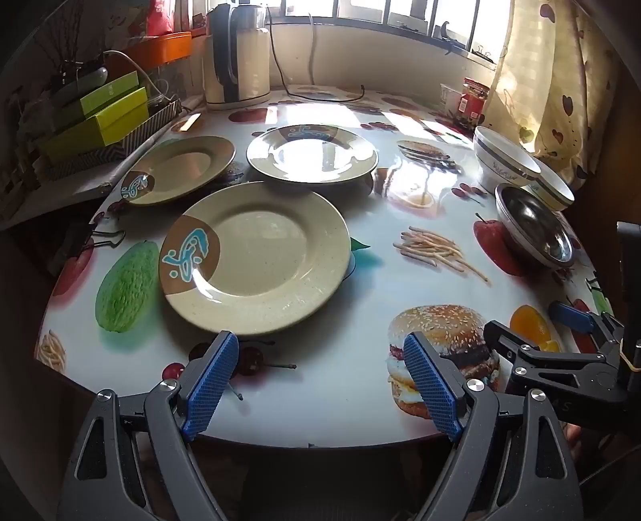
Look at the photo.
Input: Where along the depth axis is point x=379, y=402, counting from the camera? Reply in plain English.
Output: Its depth is about 0.13 meters.
Input: Where along the depth axis is point x=173, y=156, counting from the camera? Reply in plain English.
Output: Its depth is about 0.26 meters.
Input: Where along the depth axis is point x=354, y=385, counting from the camera? Reply in plain English.
Output: Its depth is about 0.13 meters.
Input: Where along the depth axis is point x=399, y=435, counting from the camera? Reply in plain English.
Output: Its depth is about 0.11 meters.
Input: Where along the depth axis is point x=326, y=309, counting from the camera? Reply in plain English.
Output: Its depth is about 0.16 meters.
